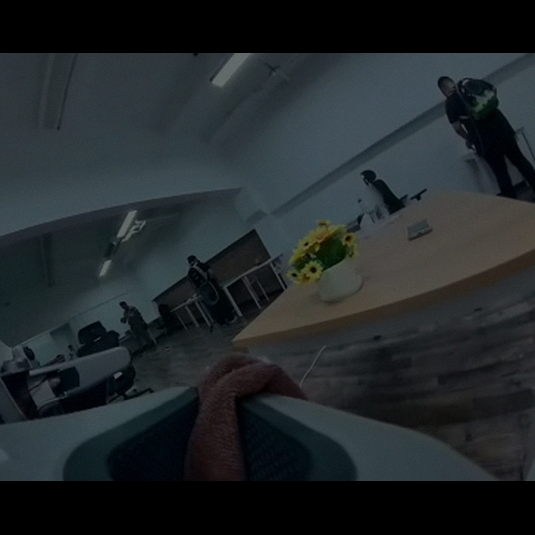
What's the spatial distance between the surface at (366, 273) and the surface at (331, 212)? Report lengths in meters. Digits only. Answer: 3.21
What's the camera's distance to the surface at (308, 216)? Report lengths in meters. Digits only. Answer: 3.80
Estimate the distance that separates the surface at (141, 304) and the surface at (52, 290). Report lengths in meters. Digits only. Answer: 2.34
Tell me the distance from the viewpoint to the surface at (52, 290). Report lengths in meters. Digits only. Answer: 3.75
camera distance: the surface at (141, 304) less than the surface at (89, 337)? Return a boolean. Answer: False
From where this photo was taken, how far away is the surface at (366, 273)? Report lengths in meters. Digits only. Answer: 0.61
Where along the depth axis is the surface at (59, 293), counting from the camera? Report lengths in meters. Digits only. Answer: 3.87
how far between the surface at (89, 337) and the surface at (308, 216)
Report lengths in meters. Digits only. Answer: 3.63
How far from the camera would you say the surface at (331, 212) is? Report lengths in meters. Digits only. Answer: 3.60
